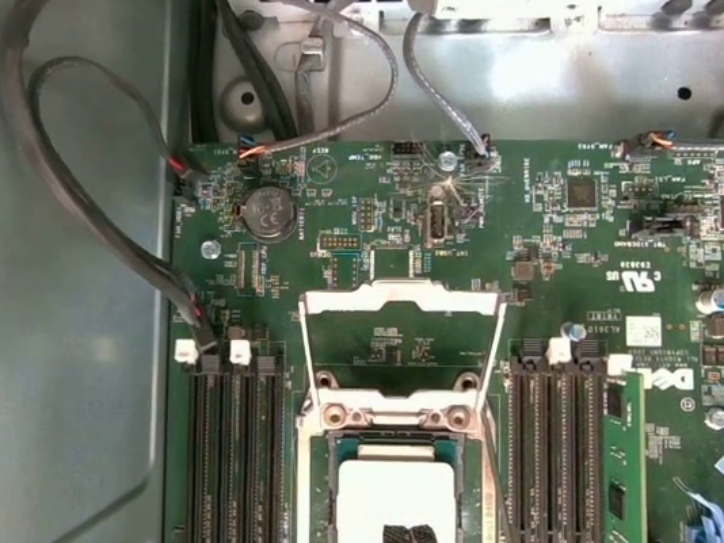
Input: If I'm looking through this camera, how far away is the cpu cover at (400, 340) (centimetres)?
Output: 20.7 cm
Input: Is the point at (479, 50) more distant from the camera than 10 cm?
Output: Yes
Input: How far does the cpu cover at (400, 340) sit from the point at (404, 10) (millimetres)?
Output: 139 mm
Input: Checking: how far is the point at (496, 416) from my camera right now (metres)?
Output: 0.203 m
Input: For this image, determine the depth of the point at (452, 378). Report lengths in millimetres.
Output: 206 mm
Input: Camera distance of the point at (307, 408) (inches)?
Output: 7.9 in
